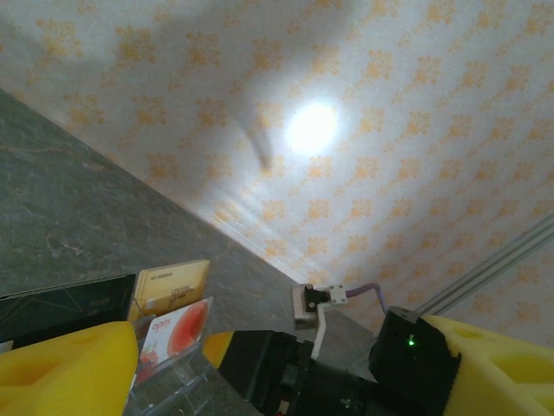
* **pixel <308, 222> z-depth:** 705 millimetres
* **pixel <374, 338>-pixel <170, 235> closer to camera:** Pixel <170, 235>
* **viewer distance to pixel <415, 397>:** 270 millimetres
* **depth reading for pixel <383, 396>:** 287 millimetres
